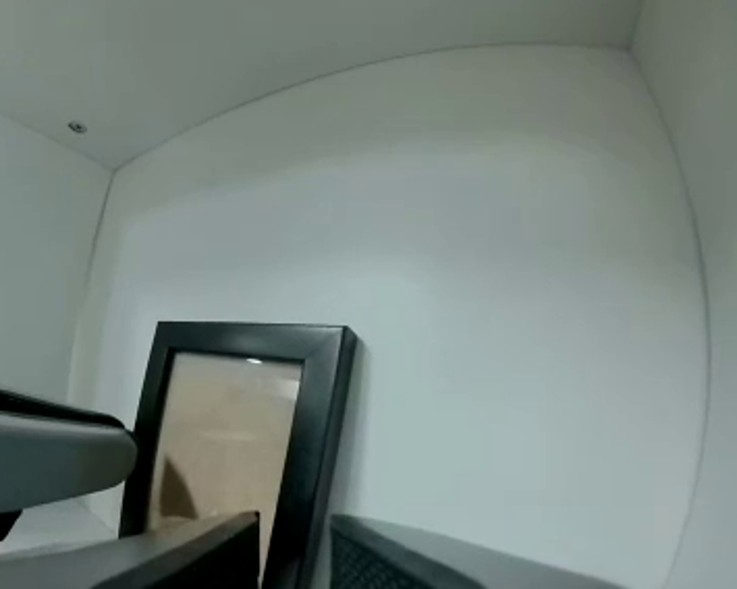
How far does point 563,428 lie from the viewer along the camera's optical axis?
95 mm

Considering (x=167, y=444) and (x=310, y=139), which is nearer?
(x=167, y=444)

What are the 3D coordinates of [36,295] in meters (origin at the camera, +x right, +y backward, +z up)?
(-0.255, -0.166, 0.014)

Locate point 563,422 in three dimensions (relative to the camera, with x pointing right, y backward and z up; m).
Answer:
(0.067, -0.095, -0.039)

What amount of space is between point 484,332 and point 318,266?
7.3cm

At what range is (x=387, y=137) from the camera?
148mm

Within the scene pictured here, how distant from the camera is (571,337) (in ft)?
0.337

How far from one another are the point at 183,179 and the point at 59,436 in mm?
178

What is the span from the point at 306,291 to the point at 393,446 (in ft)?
0.245

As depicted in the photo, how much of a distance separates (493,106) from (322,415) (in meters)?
0.150

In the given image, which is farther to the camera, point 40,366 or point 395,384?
point 40,366

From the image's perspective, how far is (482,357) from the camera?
109 millimetres

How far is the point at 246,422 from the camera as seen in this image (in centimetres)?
11.4

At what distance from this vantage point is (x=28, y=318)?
0.516 feet

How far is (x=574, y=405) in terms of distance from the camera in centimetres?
9.6

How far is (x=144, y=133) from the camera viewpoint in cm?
20.0

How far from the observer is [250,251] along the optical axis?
154 mm

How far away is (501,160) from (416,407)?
4.10 inches

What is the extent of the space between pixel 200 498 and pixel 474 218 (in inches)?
6.72

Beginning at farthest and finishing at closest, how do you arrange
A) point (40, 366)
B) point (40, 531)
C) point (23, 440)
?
1. point (40, 366)
2. point (40, 531)
3. point (23, 440)

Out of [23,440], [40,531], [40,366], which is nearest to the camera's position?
[23,440]

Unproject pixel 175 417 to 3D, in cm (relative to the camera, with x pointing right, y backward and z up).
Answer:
(-9.3, -12.5, -5.7)

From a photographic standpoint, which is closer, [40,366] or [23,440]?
[23,440]
